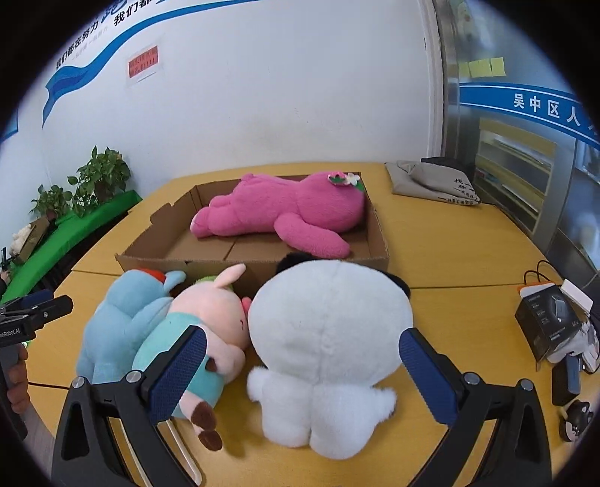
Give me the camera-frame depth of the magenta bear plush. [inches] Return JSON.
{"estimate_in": 16.4}
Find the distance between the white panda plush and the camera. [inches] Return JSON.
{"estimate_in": 6.4}
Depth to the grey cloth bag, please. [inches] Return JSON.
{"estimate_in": 23.9}
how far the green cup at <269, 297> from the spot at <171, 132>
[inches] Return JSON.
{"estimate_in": null}
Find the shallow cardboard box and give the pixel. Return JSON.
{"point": [158, 262]}
